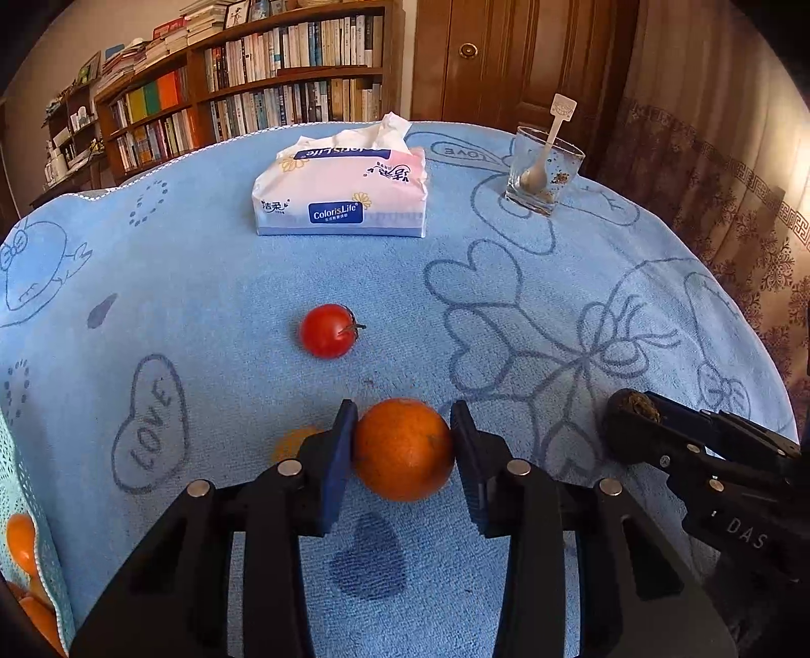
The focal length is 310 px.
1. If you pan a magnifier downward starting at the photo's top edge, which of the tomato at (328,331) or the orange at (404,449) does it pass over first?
the tomato
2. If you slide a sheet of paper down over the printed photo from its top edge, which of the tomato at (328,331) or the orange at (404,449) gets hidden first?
the tomato
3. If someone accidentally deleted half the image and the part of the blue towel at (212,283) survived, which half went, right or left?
right
